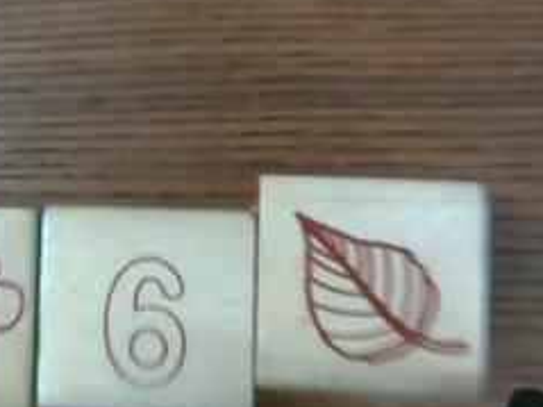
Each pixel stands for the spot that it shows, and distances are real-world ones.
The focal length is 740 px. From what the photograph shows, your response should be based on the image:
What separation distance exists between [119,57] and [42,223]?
4.3 centimetres

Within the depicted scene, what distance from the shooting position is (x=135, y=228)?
0.10 metres

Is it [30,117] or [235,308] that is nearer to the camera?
[235,308]

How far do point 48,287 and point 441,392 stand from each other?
0.06 m

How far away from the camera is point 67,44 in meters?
0.13

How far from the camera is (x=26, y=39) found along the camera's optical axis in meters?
0.13

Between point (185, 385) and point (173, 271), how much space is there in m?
0.02

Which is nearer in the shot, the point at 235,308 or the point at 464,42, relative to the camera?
the point at 235,308

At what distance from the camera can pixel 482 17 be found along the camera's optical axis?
0.14 metres

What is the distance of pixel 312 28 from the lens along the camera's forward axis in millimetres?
136

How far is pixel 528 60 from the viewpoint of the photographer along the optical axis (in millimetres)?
138

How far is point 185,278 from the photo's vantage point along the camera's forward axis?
0.10 meters

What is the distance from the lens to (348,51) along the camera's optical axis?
0.14 meters

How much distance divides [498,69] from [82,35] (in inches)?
2.95

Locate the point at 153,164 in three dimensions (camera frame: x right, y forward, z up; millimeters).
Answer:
(-22, 133, 7)

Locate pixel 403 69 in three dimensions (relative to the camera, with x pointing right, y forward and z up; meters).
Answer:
(0.023, 0.137, 0.024)
